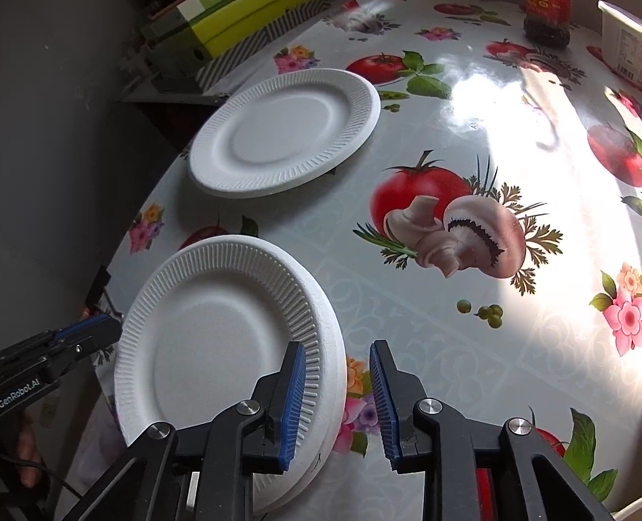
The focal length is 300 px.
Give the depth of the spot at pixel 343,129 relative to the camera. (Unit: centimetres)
Around 21.4 cm.

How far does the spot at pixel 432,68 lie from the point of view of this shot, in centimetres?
Somewhere near 23.3 cm.

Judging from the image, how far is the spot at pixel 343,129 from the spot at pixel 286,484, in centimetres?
About 23.0 cm.

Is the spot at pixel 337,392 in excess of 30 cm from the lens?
no

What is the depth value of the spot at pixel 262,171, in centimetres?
22.0 cm, roughly.

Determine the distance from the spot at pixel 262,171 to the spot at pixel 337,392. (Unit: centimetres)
Estimated: 16.9 cm.

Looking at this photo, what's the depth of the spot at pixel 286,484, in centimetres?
Maybe 10.2 cm.

